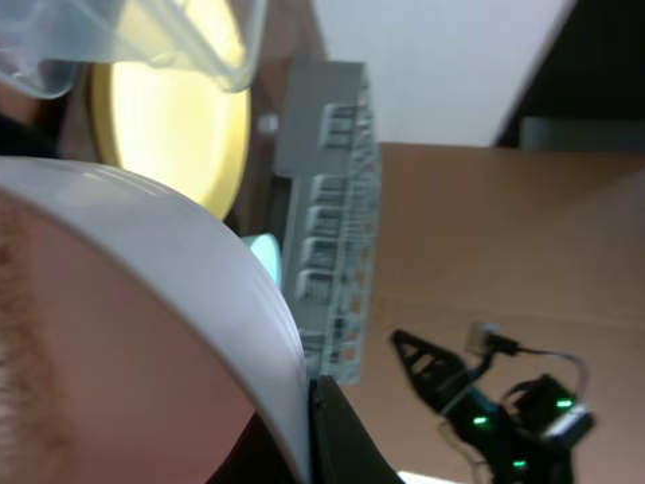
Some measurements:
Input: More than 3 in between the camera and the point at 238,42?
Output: yes
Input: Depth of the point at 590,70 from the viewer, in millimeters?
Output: 920 mm
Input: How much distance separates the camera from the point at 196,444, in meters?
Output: 0.129 m
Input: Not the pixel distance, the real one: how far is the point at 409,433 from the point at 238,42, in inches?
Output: 42.5 in
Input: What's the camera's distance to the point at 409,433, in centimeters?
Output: 107.3 cm
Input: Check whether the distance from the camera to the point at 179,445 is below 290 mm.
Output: yes
